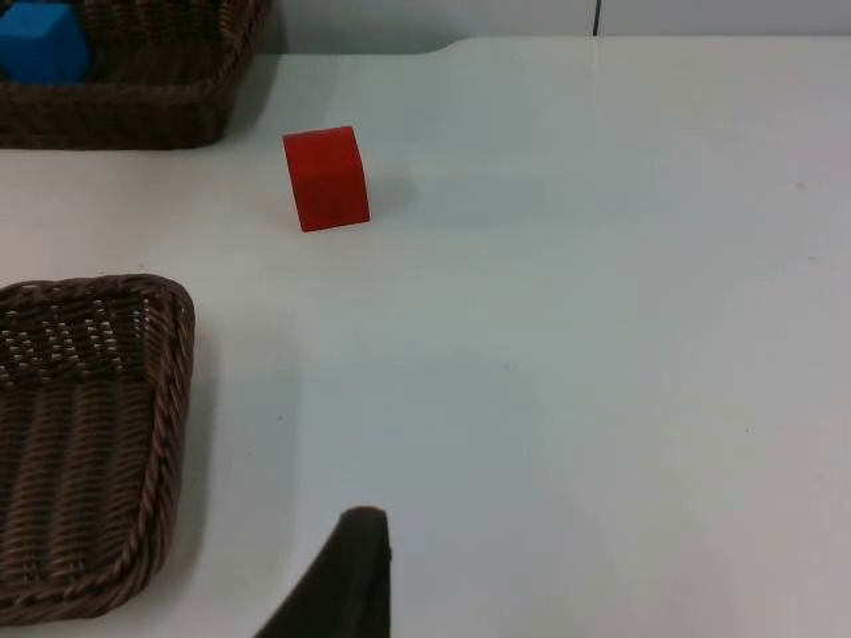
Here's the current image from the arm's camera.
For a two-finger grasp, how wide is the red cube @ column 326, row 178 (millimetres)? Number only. 48
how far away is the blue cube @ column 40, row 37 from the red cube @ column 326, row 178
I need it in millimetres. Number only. 270
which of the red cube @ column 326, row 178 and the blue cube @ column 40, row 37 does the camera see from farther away blue cube
